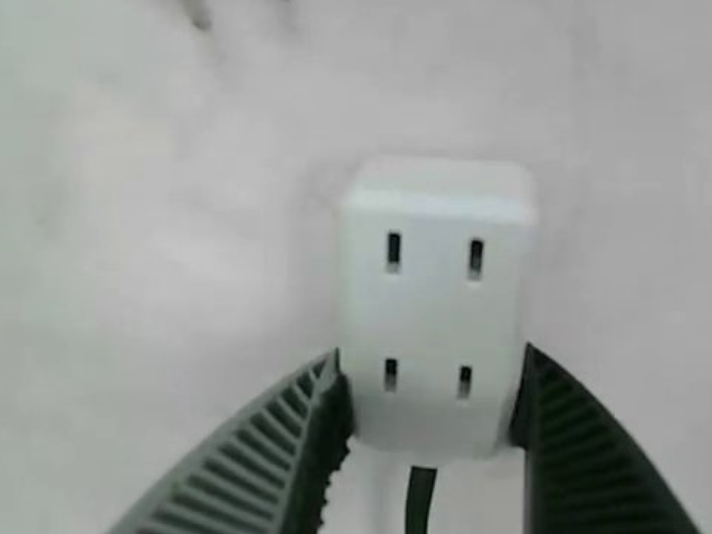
Is it the surface at (574, 428) or the surface at (316, 217) that's farther from the camera?

surface at (316, 217)

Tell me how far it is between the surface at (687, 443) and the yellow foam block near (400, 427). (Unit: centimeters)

Yellow foam block not found.

